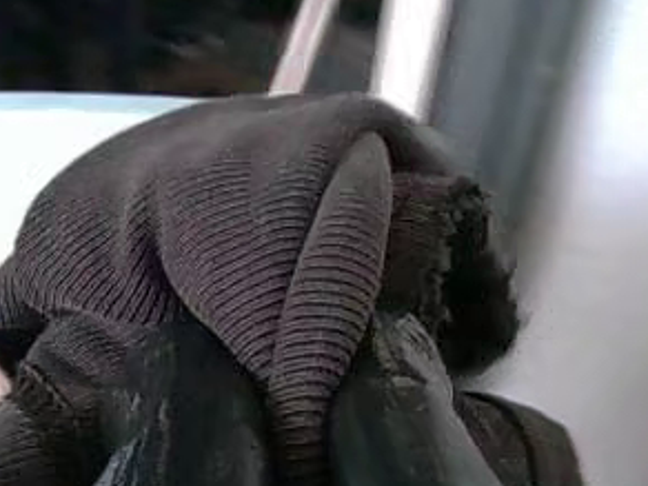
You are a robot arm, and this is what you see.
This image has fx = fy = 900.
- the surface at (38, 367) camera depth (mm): 102
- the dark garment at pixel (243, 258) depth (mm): 86
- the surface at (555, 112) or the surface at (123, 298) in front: surface at (123, 298)
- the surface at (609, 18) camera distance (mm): 731
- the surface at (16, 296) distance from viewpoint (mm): 118
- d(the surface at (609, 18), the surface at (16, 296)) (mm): 688
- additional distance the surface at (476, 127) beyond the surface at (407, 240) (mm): 634
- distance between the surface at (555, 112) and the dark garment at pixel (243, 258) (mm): 690
